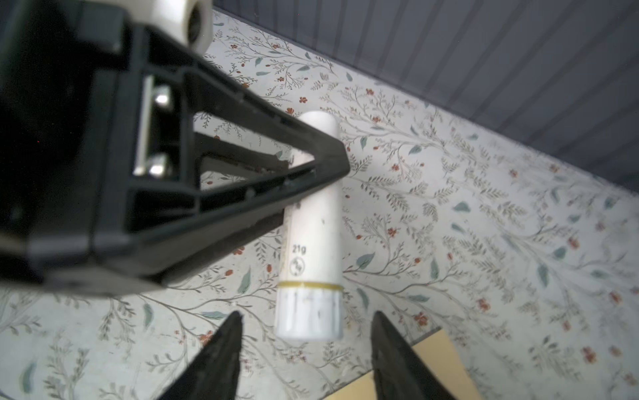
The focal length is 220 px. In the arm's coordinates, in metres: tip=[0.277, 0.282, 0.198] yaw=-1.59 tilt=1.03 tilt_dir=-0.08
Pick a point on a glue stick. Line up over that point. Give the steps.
Glue stick: at (311, 242)
Where the gripper would land: (305, 323)
Offset right in the image ≈ 0.000 m
Offset up in the image ≈ 0.022 m
Image right, in the arm's axes = (cos(yaw), sin(yaw)) = (cos(-1.59), sin(-1.59)) = (-0.019, -1.000)
Image up, in the arm's axes = (-sin(yaw), cos(yaw)) = (1.000, -0.019)
Move = offset right * image right + offset up * image up = 0.000 * (-0.019, -1.000) + 0.022 * (1.000, -0.019) = (0.022, 0.000) m
New position = tip + move = (0.277, 0.282) + (0.022, 0.000) = (0.299, 0.282) m
Distance to move = sqrt(0.022^2 + 0.000^2) = 0.022 m
Lined up to begin with (within 0.02 m)? 0.022 >= 0.02, so no
